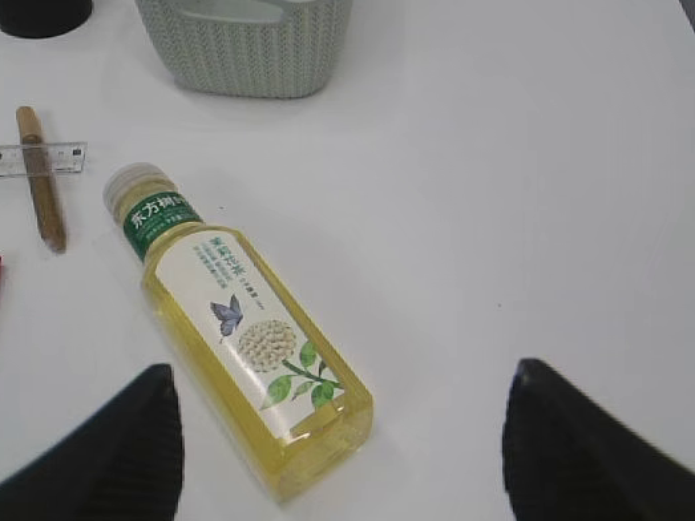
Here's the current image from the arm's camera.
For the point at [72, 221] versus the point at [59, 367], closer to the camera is the point at [59, 367].
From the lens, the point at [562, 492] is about 9 cm away.
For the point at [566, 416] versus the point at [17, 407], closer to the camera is the point at [566, 416].
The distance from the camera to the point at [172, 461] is 11 cm.
